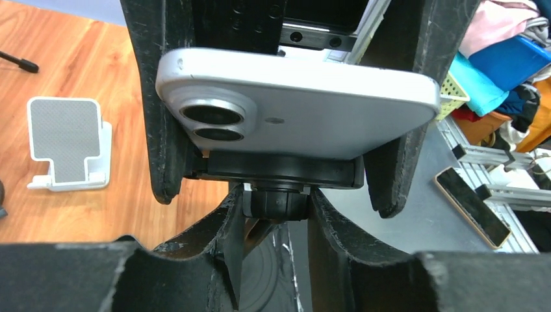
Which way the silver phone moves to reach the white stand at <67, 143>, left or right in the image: left.
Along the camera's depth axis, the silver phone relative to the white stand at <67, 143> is closer.
